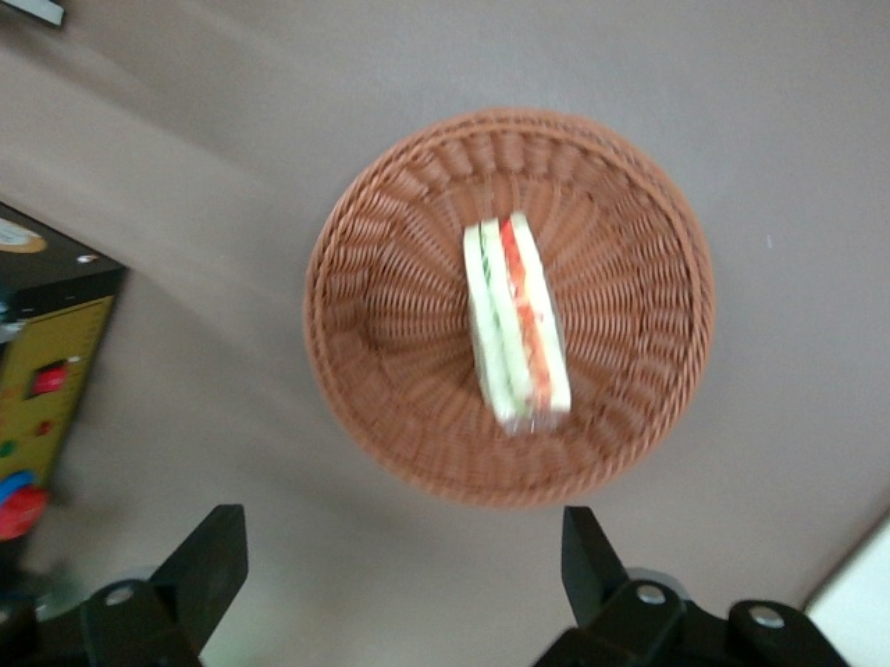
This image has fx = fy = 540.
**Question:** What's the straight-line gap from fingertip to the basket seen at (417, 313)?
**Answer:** 0.271m

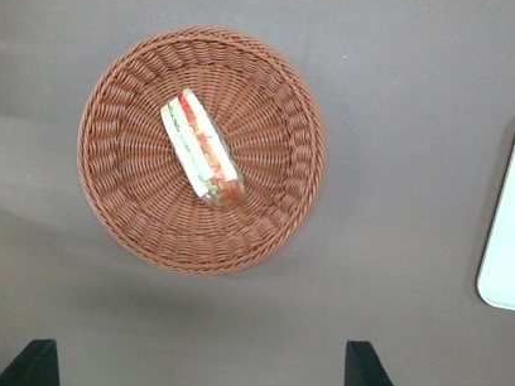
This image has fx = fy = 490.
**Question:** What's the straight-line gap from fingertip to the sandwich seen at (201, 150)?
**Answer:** 0.382m

